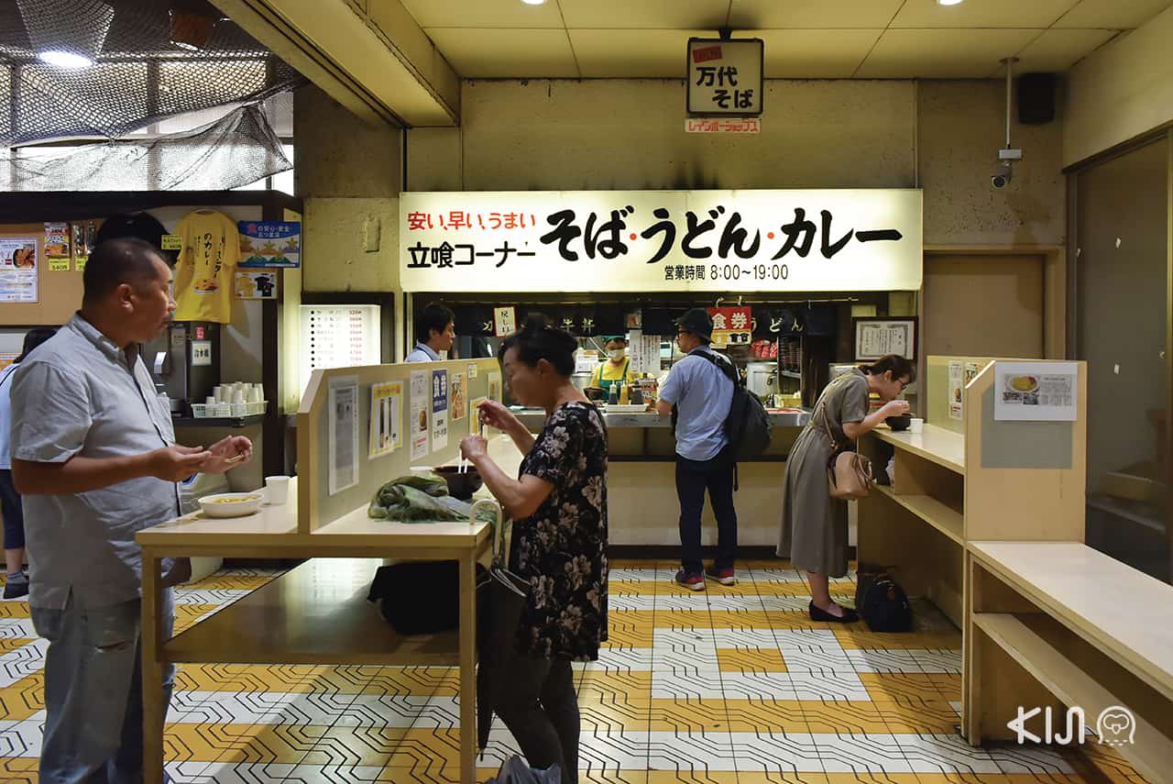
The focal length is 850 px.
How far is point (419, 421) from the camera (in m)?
3.520
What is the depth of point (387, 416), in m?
3.119
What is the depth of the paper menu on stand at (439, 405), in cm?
381.1
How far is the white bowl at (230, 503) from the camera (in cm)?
270.1
